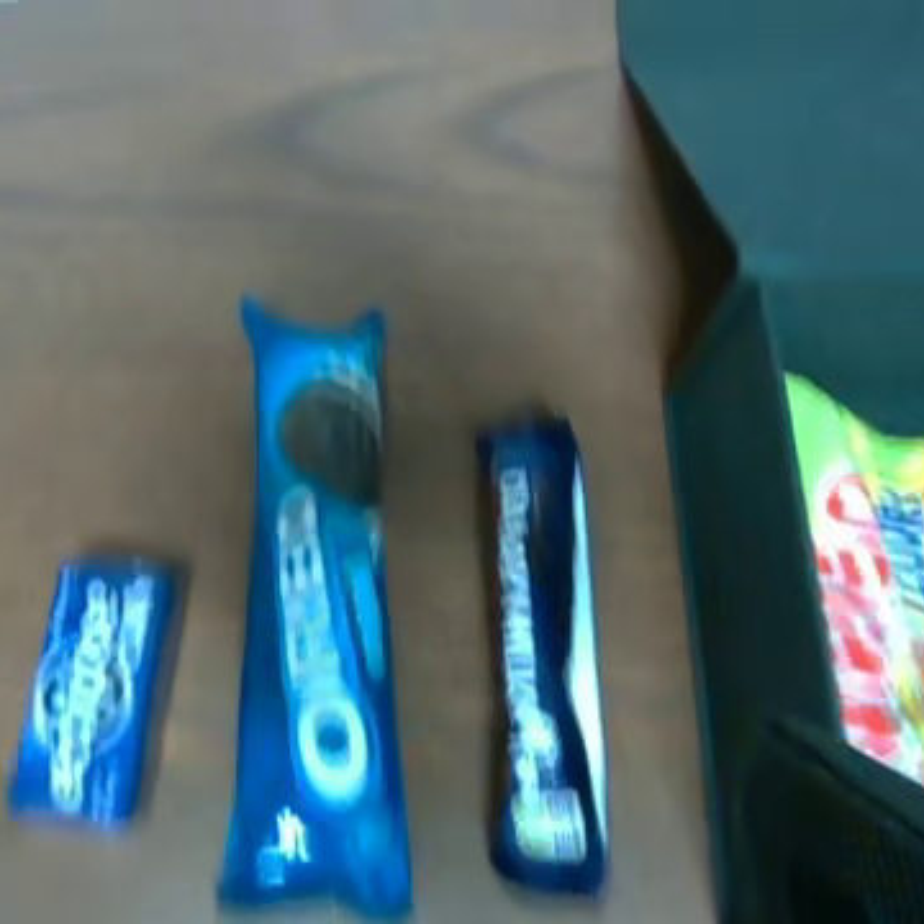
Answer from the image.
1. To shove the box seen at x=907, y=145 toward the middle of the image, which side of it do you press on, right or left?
right
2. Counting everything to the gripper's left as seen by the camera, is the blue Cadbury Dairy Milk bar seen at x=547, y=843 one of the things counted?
no
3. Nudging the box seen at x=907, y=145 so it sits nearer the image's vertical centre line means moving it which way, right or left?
left
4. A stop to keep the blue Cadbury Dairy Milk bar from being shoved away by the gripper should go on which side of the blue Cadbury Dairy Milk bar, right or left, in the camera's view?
right
